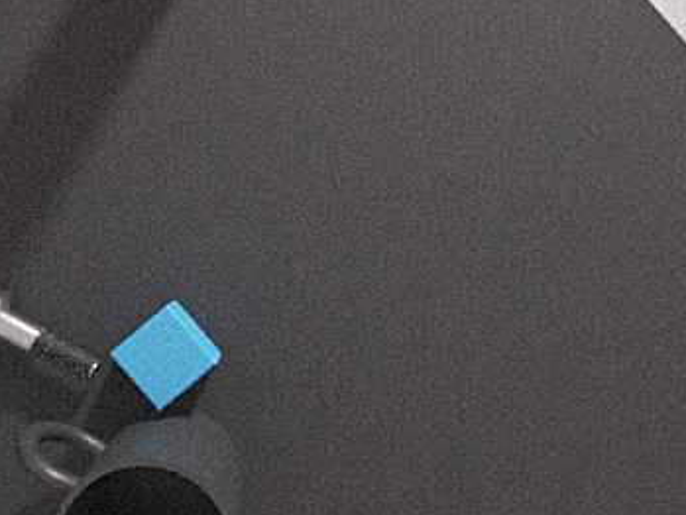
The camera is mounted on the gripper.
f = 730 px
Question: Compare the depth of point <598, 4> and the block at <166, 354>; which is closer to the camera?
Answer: The block at <166, 354>.

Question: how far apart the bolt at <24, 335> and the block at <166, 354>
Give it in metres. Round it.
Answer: 0.08 metres.

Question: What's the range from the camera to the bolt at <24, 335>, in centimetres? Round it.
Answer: 36 centimetres.

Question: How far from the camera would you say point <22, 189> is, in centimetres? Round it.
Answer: 39 centimetres.

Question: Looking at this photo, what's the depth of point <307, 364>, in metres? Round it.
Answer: 0.40 metres.

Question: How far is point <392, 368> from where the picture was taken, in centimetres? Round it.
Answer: 41 centimetres.

